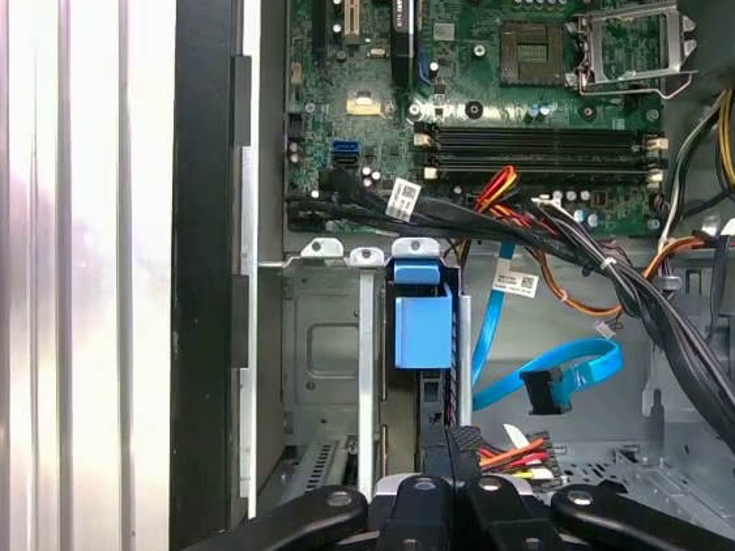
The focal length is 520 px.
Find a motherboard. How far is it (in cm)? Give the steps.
Location: (439, 48)
Endpoints: (289, 84), (650, 84)
Apparent span = 650 - 289 = 361 px
Physical span ≈ 23.1 cm
Distance = focal length × physical span / apparent span = 520 × 23.1 / 361 = 33.3 cm
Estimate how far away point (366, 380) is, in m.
0.192
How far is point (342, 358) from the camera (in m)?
0.343
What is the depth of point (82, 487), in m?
0.339
